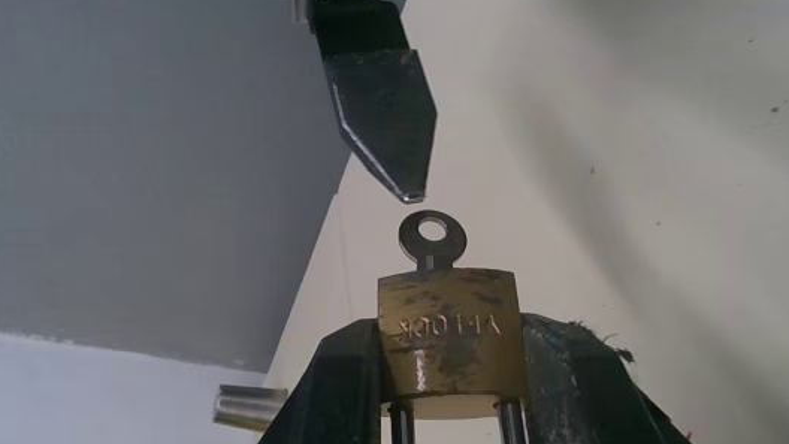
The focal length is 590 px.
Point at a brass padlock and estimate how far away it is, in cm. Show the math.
Location: (450, 320)
Edges: (388, 375), (524, 365)
Size in pixels = √((524 − 388)² + (375 − 365)²) = 136 px
True size ≈ 2.1 cm
Distance from the camera = focal length × true size ÷ size in pixels = 590 × 2.1 ÷ 136 = 9.1 cm
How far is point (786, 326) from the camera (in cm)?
13.7
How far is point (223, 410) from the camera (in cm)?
60.4
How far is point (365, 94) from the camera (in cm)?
14.9
